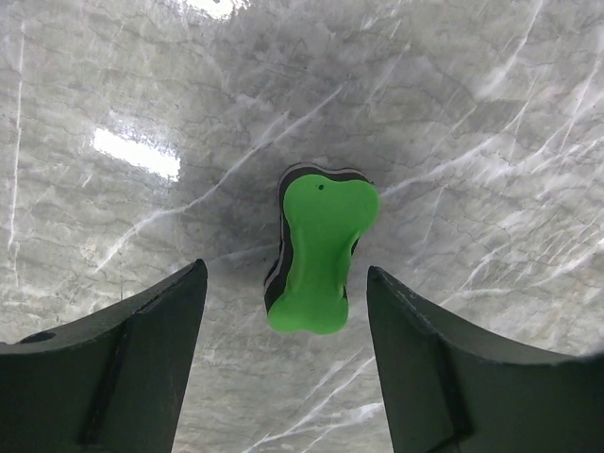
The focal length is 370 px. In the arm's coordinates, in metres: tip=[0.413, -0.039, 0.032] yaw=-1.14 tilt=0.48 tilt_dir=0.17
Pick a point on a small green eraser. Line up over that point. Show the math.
Small green eraser: at (321, 249)
Spot straight below the gripper: (285, 269)
Offset right in the picture ≈ 0.014 m
Offset up in the picture ≈ 0.010 m
Picture right, in the arm's axes = (cos(yaw), sin(yaw)) = (cos(-1.14), sin(-1.14)) = (0.418, -0.909)
Picture up, in the arm's axes = (-sin(yaw), cos(yaw)) = (0.909, 0.418)
Move = offset right × picture right + offset up × picture up = 0.014 × (0.418, -0.909) + 0.010 × (0.909, 0.418) = (0.015, -0.009) m
Target = tip + move = (0.413, -0.039) + (0.015, -0.009) = (0.428, -0.048) m
Distance to move = √(0.015² + (-0.009)²) = 0.017 m
Already lined up (within 0.02 m)? 0.017 < 0.02, so yes
